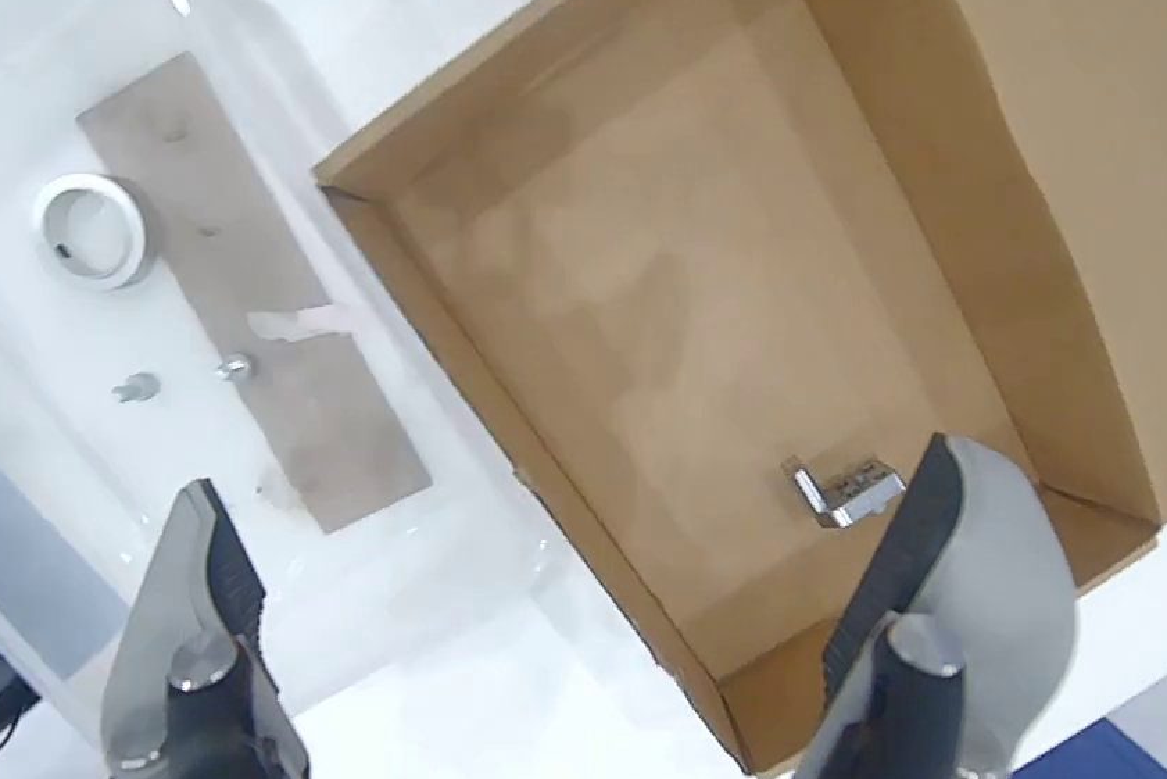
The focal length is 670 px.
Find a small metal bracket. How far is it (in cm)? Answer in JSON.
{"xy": [841, 492], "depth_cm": 32.1}
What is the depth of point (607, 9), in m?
0.252
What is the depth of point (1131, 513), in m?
0.294
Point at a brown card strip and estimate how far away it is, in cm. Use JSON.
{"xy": [324, 422], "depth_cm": 31.6}
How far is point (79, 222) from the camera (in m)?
0.284
